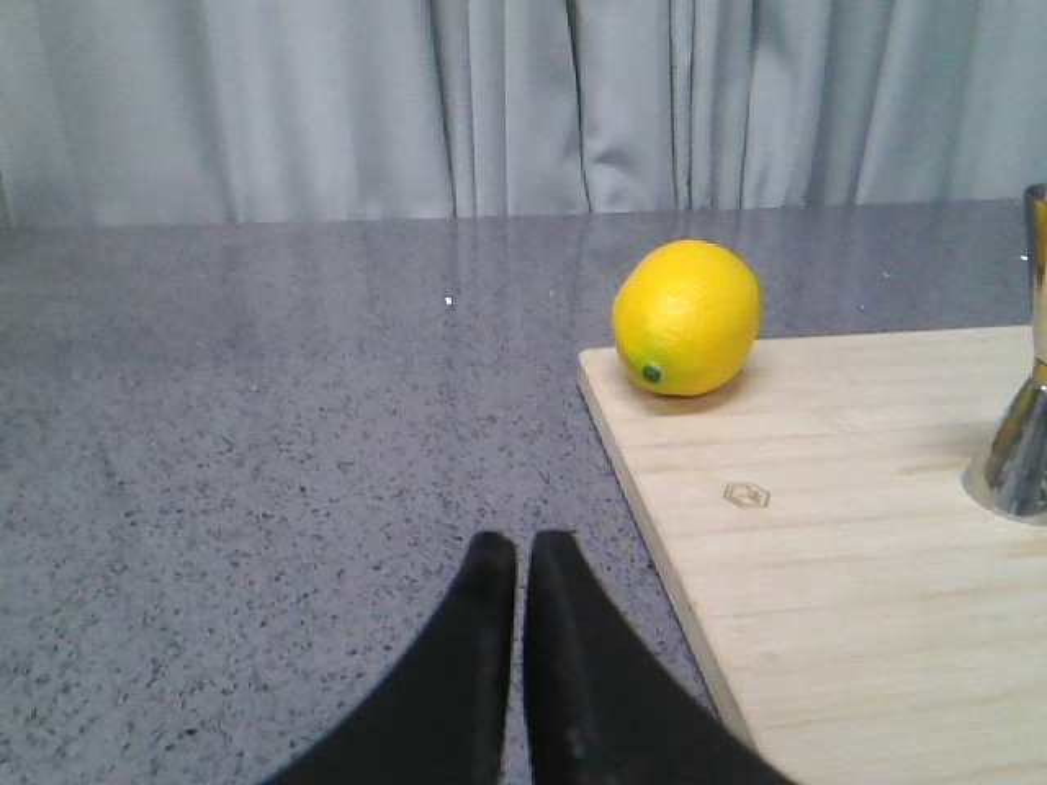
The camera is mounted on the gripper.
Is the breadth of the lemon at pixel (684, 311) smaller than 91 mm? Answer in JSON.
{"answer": true}
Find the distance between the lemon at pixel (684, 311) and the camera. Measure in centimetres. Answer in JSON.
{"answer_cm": 35.2}
